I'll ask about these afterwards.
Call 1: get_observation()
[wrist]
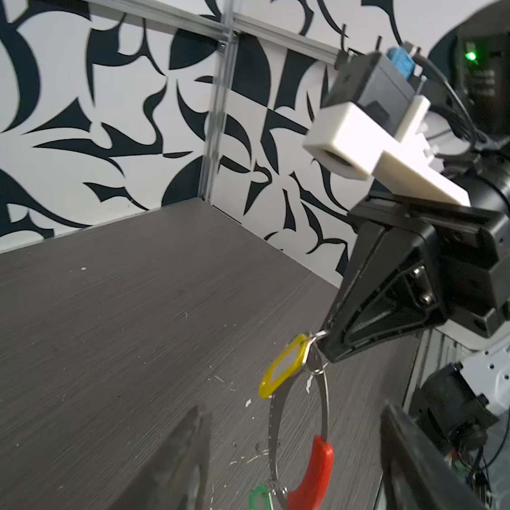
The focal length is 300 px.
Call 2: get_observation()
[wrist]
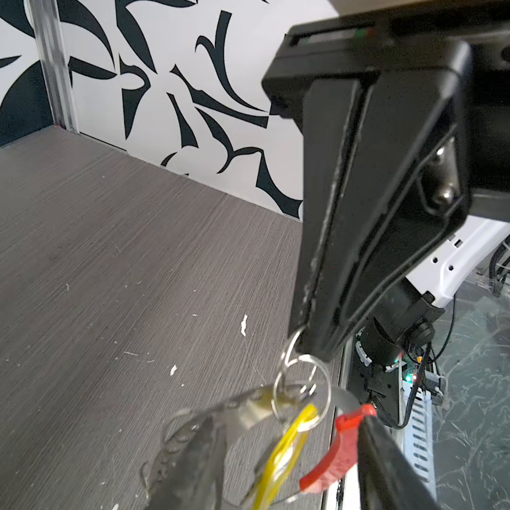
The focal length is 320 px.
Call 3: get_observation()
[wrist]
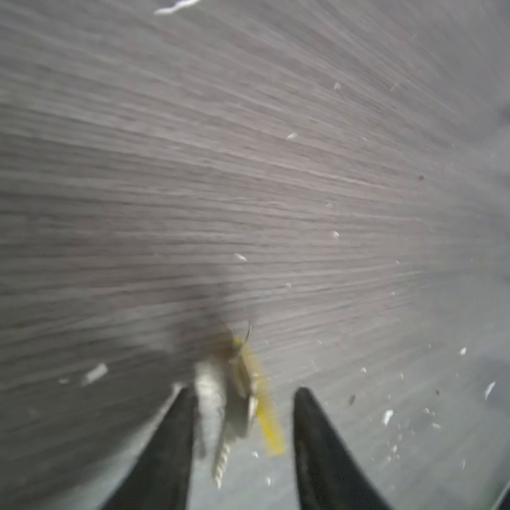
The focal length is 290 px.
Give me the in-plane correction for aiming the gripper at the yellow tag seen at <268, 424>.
right 0.5 in, down 1.5 in
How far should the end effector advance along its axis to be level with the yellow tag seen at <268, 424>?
0.7 in
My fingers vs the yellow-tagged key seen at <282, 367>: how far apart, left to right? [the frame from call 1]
left 0.2 in
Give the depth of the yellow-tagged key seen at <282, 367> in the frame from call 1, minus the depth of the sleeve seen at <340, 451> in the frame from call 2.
2.7 in
